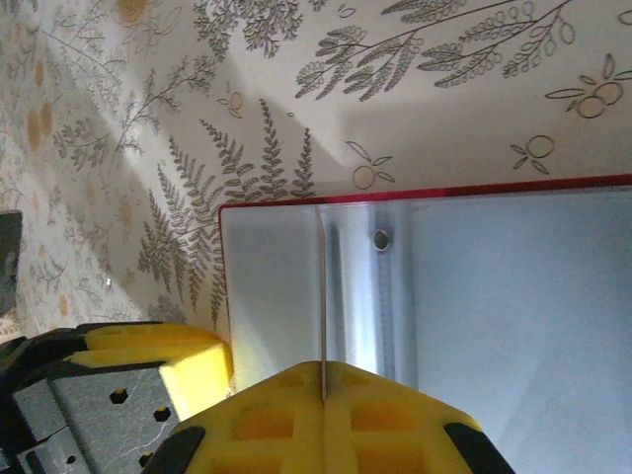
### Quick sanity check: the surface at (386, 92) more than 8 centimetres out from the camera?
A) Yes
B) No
A

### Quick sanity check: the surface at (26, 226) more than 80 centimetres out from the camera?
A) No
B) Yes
A

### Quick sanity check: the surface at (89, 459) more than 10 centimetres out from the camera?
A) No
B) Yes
B

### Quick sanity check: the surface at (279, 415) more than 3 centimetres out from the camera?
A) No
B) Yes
B

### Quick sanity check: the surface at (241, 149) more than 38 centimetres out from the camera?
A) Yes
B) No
B

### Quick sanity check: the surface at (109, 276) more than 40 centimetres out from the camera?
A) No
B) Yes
A

